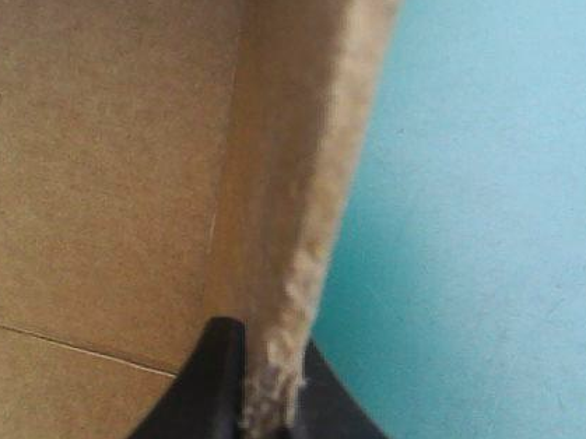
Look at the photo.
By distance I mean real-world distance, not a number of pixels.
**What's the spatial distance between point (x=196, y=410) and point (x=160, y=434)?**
7 mm.

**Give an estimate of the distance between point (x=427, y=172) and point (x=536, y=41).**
95 mm.

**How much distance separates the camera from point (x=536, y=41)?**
387 mm.

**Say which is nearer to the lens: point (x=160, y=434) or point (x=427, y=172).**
Point (x=160, y=434).

